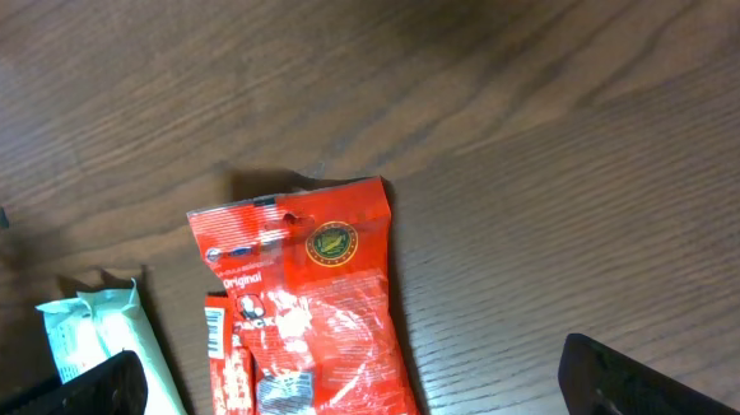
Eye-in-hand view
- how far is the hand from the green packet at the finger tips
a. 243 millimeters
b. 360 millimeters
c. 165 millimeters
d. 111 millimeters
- a. 243 millimeters
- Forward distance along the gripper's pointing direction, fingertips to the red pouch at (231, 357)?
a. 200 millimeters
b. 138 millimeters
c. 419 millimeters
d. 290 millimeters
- b. 138 millimeters
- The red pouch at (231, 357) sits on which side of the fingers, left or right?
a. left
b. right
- a. left
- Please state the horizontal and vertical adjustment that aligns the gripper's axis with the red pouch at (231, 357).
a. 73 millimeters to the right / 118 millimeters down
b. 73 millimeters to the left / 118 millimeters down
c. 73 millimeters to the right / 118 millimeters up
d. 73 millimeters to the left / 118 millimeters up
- b. 73 millimeters to the left / 118 millimeters down
